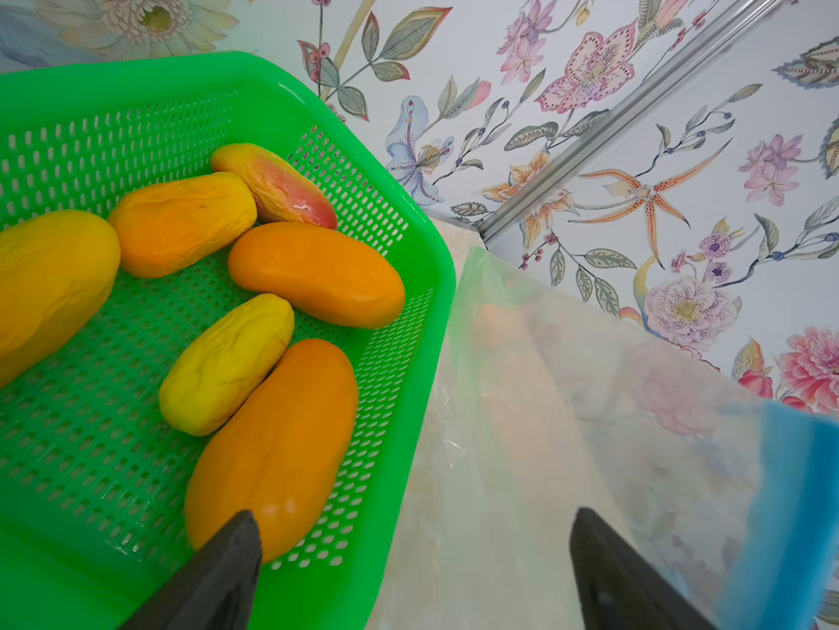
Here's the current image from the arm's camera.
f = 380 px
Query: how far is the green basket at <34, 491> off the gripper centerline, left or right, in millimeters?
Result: 177 millimeters left, approximately.
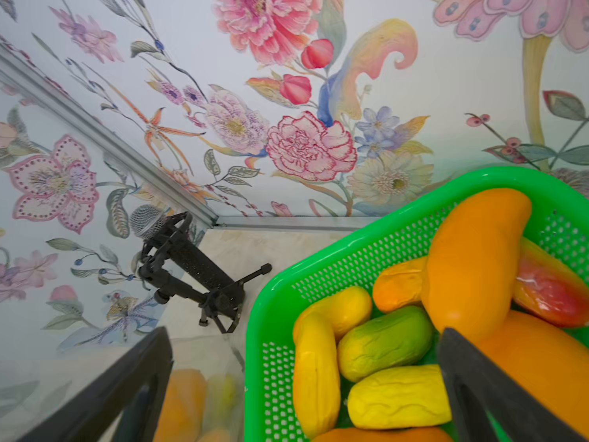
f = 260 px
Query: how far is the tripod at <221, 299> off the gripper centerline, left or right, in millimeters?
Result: 140 millimeters left, approximately.
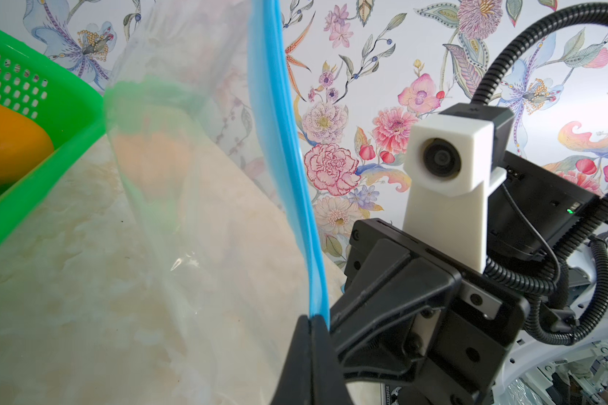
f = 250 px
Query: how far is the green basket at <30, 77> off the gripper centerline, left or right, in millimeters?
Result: 302 millimeters left, approximately.
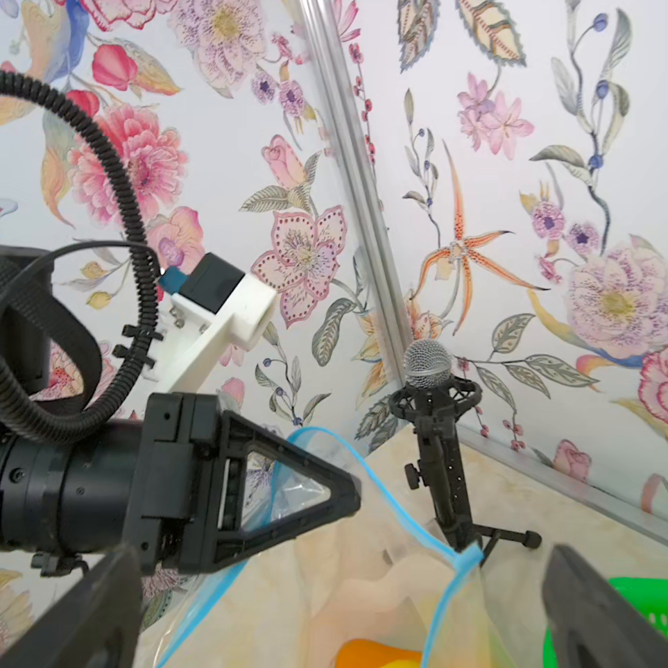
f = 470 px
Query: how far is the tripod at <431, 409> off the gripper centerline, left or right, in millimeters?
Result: 78 millimeters right, approximately.
